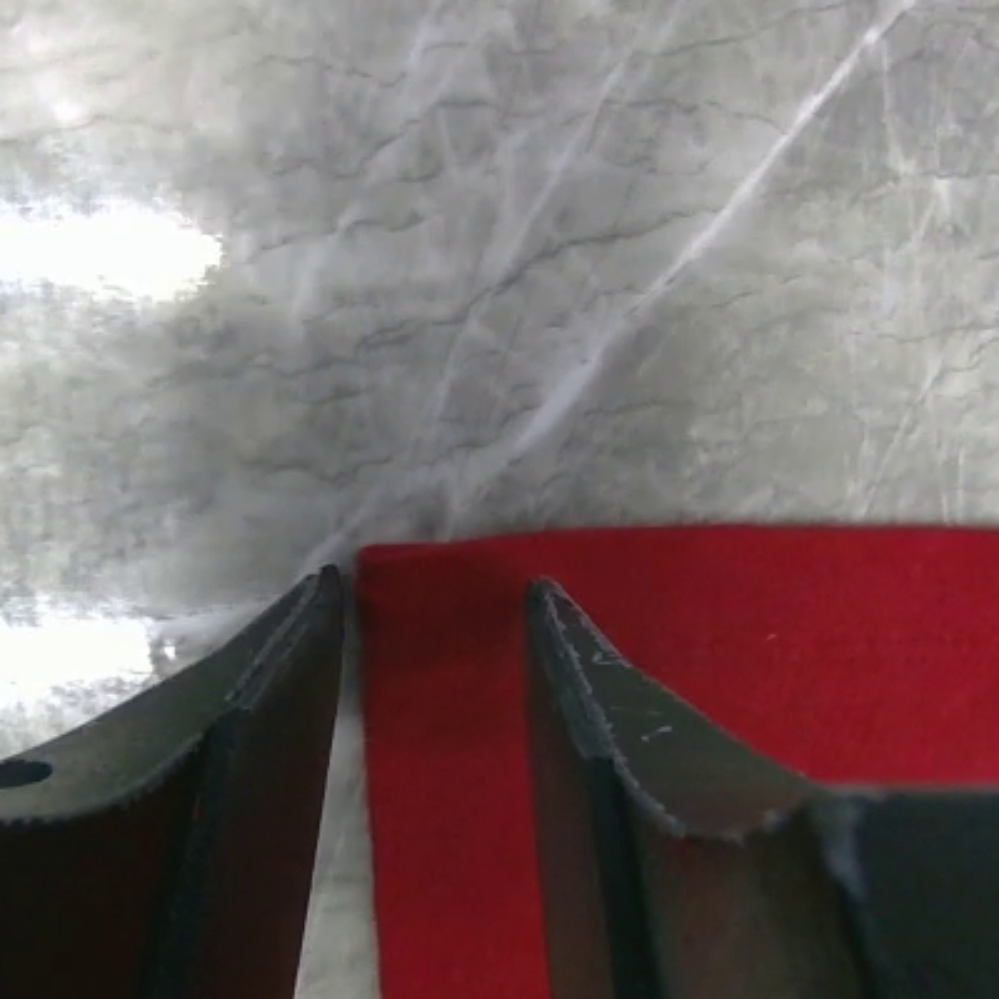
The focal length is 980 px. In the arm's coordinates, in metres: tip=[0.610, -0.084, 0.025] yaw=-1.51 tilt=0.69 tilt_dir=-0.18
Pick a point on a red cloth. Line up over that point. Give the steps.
Red cloth: pixel (867, 655)
Where the gripper would land: (424, 585)
Offset right in the picture ≈ 0.078 m
Offset up in the picture ≈ -0.017 m
Picture right, in the arm's axes = (cos(yaw), sin(yaw)) = (cos(-1.51), sin(-1.51)) = (0.061, -0.998)
Picture up, in the arm's axes = (-sin(yaw), cos(yaw)) = (0.998, 0.061)
Move = offset right · picture right + offset up · picture up = 0.078 · (0.061, -0.998) + (-0.017) · (0.998, 0.061) = (-0.012, -0.079) m
Goal = tip + move = (0.610, -0.084) + (-0.012, -0.079) = (0.598, -0.163) m
Length of the move = √((-0.012)² + (-0.079)²) = 0.080 m
Lined up already (within 0.02 m)? 0.080 ≥ 0.02, so no
